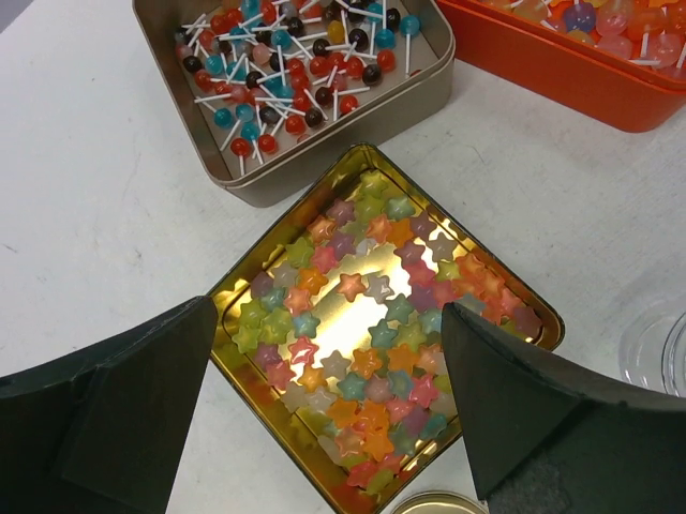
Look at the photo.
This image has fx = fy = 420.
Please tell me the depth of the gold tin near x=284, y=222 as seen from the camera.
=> approx. 278 mm
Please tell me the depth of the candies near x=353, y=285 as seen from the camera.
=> approx. 301 mm
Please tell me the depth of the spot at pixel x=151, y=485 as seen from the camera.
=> approx. 103 mm
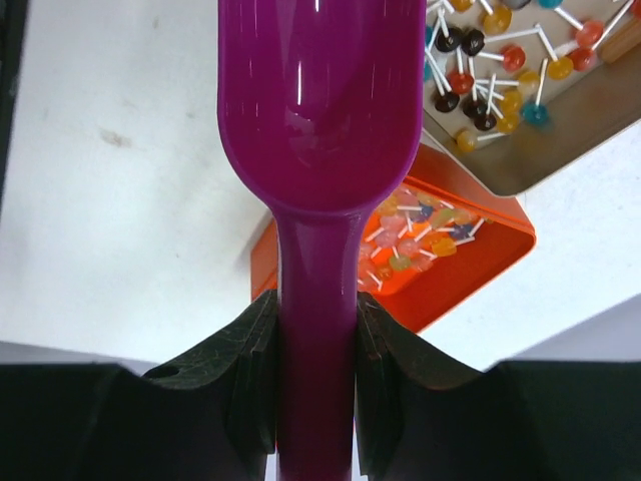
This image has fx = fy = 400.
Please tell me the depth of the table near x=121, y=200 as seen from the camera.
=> approx. 307 mm
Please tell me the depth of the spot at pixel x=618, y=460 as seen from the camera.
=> approx. 29 mm
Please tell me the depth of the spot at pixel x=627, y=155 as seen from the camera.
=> approx. 328 mm
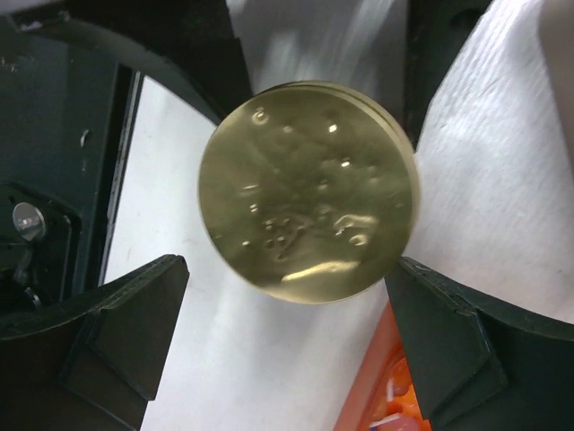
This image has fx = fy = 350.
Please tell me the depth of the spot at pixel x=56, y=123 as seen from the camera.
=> approx. 238 mm
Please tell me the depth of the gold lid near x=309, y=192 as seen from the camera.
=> approx. 126 mm
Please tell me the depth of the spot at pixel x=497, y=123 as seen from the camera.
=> approx. 162 mm
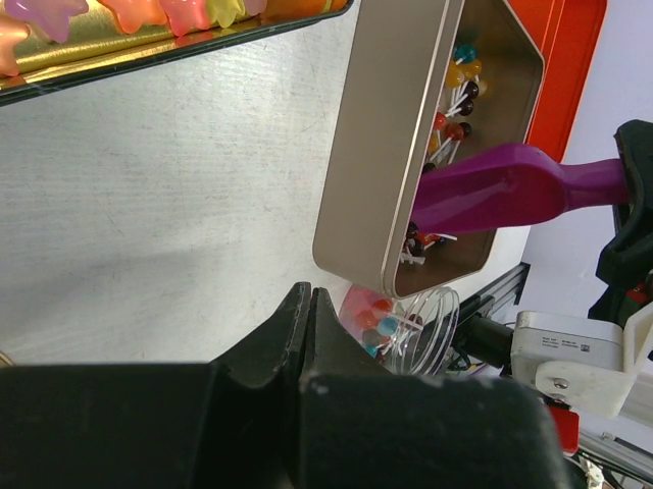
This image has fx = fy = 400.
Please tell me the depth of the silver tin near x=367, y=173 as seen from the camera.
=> approx. 224 mm
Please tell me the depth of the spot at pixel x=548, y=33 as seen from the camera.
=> approx. 322 mm
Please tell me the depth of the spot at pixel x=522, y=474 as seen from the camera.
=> approx. 28 mm
